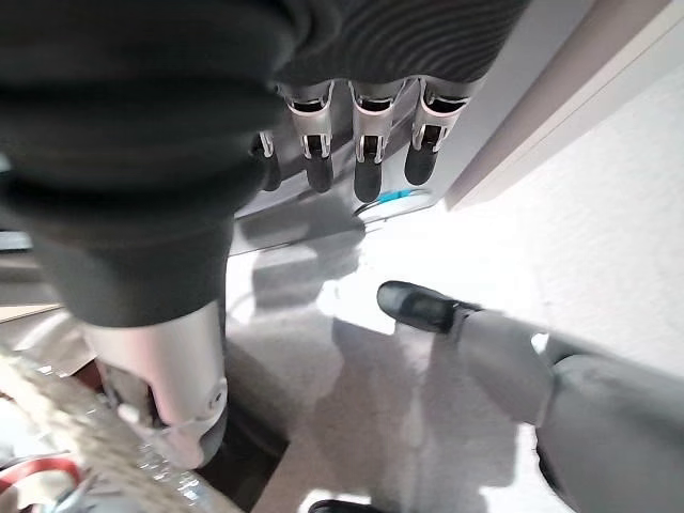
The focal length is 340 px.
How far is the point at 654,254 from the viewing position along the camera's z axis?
54.9 centimetres

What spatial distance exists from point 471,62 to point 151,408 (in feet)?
0.34

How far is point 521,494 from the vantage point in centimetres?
57.0

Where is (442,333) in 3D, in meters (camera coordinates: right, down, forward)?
(0.210, 0.110, 0.605)

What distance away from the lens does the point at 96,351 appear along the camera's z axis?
70 millimetres

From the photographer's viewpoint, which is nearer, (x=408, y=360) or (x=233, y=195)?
(x=233, y=195)

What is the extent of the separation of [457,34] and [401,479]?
0.70m

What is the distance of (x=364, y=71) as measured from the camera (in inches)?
2.82

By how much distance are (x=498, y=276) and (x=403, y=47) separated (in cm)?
60.3

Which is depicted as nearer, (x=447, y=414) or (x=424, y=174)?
(x=424, y=174)

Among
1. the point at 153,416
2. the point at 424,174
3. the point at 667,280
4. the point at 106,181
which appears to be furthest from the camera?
the point at 667,280

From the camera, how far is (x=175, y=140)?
4.9 cm

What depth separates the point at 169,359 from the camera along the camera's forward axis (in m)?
0.07

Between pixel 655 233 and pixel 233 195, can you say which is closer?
pixel 233 195

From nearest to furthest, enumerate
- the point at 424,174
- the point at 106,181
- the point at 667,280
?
the point at 106,181
the point at 424,174
the point at 667,280

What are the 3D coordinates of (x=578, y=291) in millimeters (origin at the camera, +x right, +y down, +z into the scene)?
(424, 31, 569)

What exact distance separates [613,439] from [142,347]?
27.2 cm

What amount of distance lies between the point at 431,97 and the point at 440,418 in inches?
23.78

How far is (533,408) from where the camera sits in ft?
0.90

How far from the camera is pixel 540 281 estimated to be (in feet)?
1.91

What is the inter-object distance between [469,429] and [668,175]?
20.96 inches

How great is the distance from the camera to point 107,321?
0.208 ft

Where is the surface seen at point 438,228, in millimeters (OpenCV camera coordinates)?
(205, -81, 615)
